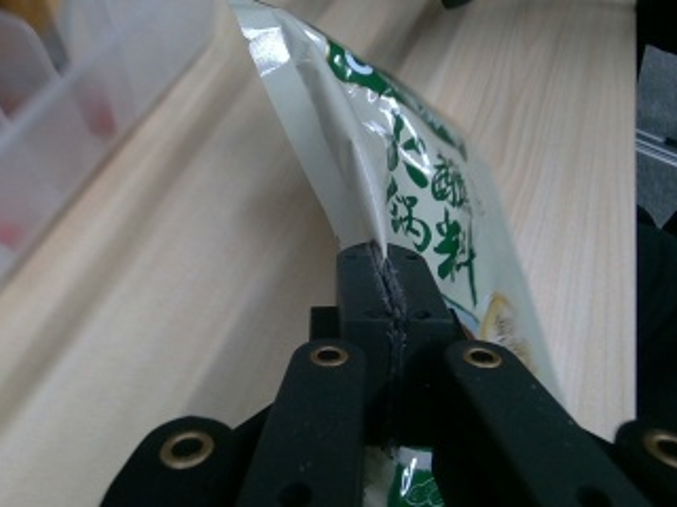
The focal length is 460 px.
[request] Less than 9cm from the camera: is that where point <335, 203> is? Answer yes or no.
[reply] no
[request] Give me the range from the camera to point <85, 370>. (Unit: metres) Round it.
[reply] 0.14m
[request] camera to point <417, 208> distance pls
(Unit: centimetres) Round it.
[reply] 13cm
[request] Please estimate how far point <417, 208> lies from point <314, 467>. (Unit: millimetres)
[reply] 88mm
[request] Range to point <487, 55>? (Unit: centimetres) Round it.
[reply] 26cm
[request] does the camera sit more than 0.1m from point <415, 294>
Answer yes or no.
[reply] no
